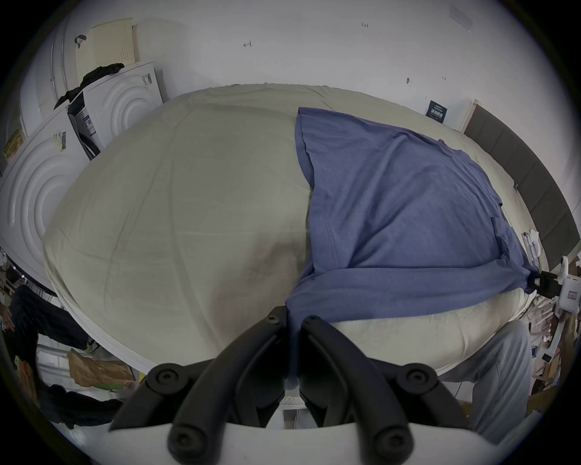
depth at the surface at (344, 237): 6.9 inches
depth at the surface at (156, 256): 5.9 inches
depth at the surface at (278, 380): 3.2 inches
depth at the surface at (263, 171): 8.8 inches
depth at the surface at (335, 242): 6.8 inches
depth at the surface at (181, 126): 13.1 inches
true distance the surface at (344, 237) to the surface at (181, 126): 18.3 inches
